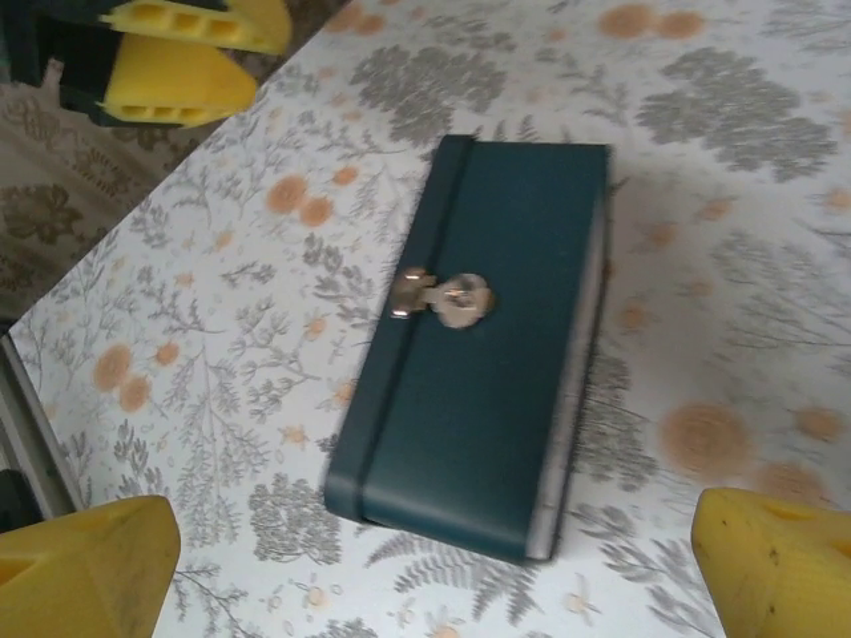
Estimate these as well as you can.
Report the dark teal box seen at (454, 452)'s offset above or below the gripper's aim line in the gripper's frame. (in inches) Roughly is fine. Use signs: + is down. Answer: 2
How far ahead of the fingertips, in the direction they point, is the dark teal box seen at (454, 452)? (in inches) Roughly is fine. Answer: 3
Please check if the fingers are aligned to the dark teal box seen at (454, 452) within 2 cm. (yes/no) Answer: no
